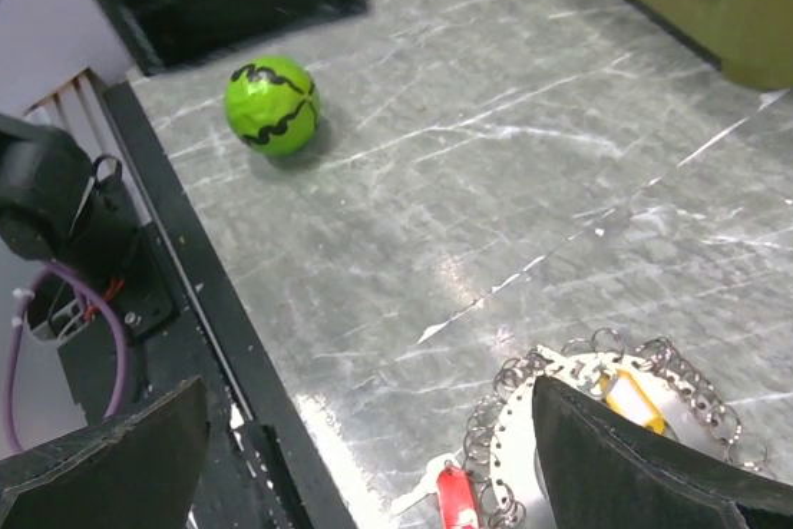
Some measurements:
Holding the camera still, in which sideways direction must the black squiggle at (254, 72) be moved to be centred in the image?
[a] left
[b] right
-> b
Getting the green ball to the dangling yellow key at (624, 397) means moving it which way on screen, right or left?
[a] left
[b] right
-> b
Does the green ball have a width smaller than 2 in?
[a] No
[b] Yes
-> a
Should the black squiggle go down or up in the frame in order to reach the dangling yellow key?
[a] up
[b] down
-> b
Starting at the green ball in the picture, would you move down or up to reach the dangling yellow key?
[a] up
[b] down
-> b
